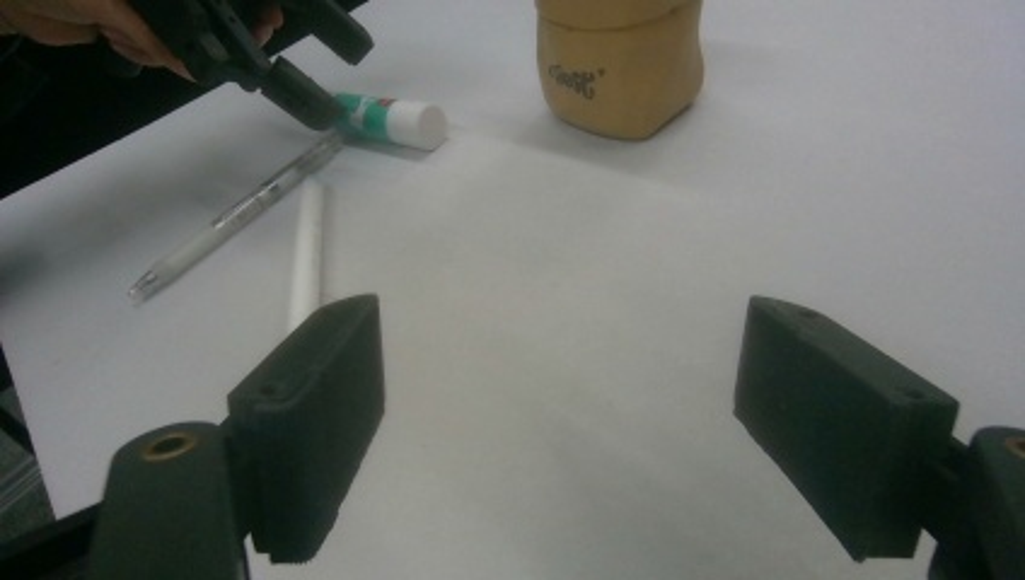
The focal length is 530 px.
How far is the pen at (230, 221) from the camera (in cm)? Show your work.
True span ≈ 15.1 cm
Opposite edges: (130, 297), (342, 137)
Span in the image = √((342 − 130)² + (297 − 137)²) = 266 px
Distance from the camera = focal length × true span ÷ span in the image = 530 × 15.1 ÷ 266 = 30.1 cm
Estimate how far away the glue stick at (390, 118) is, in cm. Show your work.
True span ≈ 2.5 cm
Opposite edges: (388, 142), (393, 99)
Span in the image = √((393 − 388)² + (142 − 99)²) = 43 px
Distance from the camera = focal length × true span ÷ span in the image = 530 × 2.5 ÷ 43 = 30.8 cm
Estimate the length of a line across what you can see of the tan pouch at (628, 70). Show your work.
True span ≈ 8.1 cm
Opposite edges: (540, 70), (702, 70)
Span in the image = 702 − 540 = 162 px
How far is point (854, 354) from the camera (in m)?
0.08
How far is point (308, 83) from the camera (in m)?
0.28
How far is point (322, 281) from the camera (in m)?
0.25
